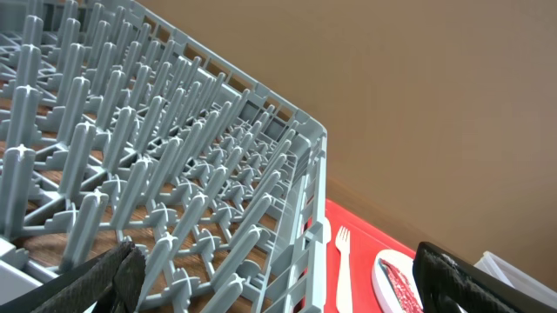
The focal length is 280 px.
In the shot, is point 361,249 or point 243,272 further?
point 361,249

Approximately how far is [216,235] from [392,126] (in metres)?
0.431

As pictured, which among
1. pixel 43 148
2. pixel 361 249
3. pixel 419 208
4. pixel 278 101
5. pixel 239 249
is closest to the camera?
pixel 239 249

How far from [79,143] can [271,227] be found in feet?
0.802

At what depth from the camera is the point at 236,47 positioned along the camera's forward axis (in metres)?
0.558

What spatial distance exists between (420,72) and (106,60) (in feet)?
1.713

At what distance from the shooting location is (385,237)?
1.689 feet

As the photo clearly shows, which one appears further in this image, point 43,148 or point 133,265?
point 43,148

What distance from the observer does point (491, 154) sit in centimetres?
58.1

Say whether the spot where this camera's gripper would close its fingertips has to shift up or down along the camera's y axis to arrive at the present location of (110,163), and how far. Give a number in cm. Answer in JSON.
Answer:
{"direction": "up", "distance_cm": 2.8}

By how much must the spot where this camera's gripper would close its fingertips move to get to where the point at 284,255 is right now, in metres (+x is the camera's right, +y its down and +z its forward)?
(0.006, 0.070, 0.205)

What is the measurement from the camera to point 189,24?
55.1 cm

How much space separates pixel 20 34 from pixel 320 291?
19.05 inches

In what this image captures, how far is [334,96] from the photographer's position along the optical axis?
57.3cm

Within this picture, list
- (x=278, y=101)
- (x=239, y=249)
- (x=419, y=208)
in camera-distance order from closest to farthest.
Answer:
1. (x=239, y=249)
2. (x=278, y=101)
3. (x=419, y=208)

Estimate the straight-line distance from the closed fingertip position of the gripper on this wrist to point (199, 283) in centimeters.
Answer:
17.7

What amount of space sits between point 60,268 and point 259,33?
0.482 metres

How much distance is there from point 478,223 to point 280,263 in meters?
0.579

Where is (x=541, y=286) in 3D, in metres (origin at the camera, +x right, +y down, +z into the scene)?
(0.477, 0.235, 0.509)

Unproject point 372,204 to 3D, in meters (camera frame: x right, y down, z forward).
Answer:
(0.213, 0.108, 0.641)

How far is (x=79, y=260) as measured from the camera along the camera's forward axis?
0.196m

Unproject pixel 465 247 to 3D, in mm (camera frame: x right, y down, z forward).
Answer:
(453, 220, 681)

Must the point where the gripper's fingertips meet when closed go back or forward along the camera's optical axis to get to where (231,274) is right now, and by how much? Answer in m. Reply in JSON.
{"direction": "forward", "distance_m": 0.155}

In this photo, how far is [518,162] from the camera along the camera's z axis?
580 millimetres

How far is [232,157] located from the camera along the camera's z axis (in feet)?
1.315

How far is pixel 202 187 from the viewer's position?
0.362 meters

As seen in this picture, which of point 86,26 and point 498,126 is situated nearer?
point 86,26
